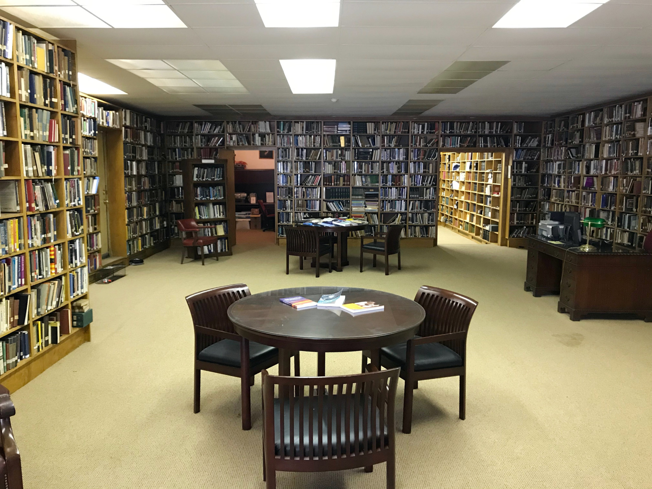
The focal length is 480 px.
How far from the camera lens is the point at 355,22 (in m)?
4.07

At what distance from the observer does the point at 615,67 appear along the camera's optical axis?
5.61 m

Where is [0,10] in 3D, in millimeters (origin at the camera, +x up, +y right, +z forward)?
(1866, -2600, 3863)

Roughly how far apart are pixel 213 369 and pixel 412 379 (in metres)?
1.24

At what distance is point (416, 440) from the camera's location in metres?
2.92

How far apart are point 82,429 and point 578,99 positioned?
8277 mm

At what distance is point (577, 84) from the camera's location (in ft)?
21.7

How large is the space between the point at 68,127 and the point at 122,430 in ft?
8.80

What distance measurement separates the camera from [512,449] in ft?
9.32

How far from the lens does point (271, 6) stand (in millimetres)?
3783

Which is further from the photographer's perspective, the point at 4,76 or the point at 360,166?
the point at 360,166

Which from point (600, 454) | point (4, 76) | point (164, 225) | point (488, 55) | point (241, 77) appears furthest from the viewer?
point (164, 225)

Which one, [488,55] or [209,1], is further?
[488,55]

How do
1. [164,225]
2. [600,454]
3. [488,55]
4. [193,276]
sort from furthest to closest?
[164,225], [193,276], [488,55], [600,454]

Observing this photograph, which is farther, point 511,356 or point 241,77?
point 241,77

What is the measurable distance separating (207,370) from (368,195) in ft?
26.3

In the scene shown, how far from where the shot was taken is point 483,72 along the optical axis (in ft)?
19.5

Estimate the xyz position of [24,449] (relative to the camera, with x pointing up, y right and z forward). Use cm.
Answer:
(-119, -176, 281)

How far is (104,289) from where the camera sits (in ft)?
22.0

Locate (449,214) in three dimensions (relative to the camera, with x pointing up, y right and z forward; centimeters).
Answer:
(90, 371, 1451)

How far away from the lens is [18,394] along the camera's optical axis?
3488 mm

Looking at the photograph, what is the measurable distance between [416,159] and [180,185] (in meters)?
5.19

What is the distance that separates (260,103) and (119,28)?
4.33 m
